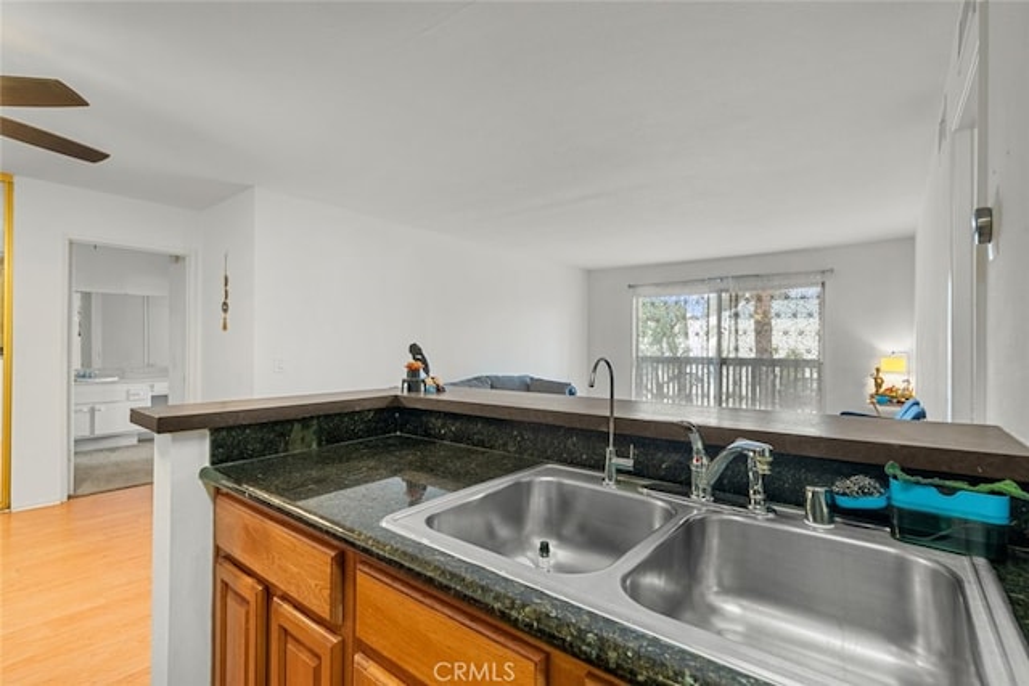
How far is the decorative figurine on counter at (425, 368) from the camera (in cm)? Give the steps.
Edge pixels: (409, 344), (440, 393)
Actual span ≈ 24.7 cm
Apparent span = sqrt((440 - 409)^2 + (393 - 344)^2) = 58 px
Focal length ≈ 480 px
Distance from the camera = focal length * actual span / apparent span = 480 * 24.7 / 58 = 204.4 cm
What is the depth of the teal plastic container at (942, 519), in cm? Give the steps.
Edge pixels: (889, 507), (1011, 526)
Actual span ≈ 21.7 cm
Apparent span = sqrt((1011 - 889)^2 + (526 - 507)^2) = 123 px
Distance from the camera = focal length * actual span / apparent span = 480 * 21.7 / 123 = 84.7 cm
